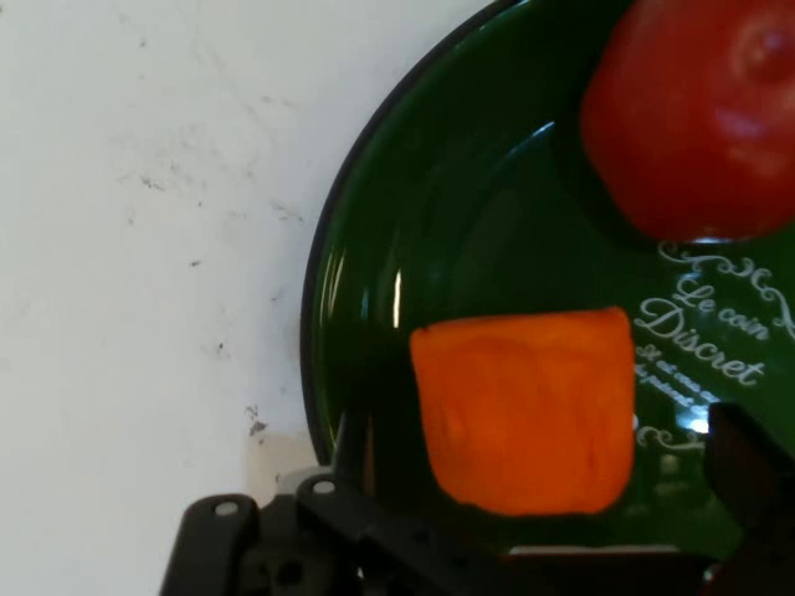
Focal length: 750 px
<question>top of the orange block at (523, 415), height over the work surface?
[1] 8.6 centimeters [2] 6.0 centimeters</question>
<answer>2</answer>
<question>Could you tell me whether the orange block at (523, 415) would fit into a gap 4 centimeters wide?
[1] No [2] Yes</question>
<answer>1</answer>
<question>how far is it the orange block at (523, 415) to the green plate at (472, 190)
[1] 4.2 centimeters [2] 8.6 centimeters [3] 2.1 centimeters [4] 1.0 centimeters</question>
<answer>2</answer>
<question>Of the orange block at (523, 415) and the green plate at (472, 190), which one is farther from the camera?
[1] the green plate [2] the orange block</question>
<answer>1</answer>
